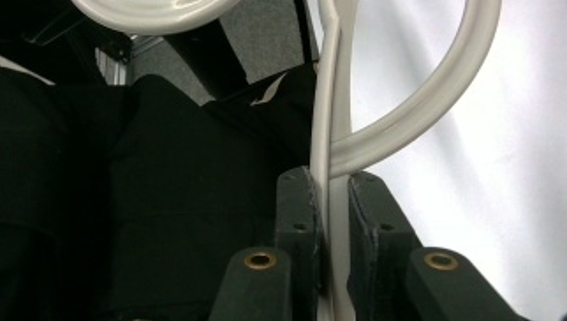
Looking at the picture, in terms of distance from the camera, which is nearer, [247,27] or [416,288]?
[416,288]

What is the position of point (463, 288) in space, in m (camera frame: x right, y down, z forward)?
(0.030, 0.021, 0.061)

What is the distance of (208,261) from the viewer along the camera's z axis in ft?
0.792

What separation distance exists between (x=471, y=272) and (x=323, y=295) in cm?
3.6

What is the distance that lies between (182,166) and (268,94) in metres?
0.161

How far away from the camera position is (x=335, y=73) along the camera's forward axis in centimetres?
9.9

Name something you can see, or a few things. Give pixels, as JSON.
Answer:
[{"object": "hook ring", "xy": [168, 0]}, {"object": "thin hanger bar", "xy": [326, 97]}]

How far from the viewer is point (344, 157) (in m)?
0.096

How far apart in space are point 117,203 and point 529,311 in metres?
0.256

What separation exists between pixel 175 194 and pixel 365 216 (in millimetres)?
217

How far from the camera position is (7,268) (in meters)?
0.208

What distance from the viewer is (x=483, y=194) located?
164 mm

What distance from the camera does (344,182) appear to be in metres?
0.095

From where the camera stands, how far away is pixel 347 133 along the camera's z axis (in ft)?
0.331

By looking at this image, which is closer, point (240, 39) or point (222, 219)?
point (222, 219)

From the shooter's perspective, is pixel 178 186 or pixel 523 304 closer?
pixel 523 304

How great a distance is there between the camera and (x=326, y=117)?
0.095m

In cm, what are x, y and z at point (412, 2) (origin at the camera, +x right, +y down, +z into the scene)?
(7.4, -9.0, 21.9)
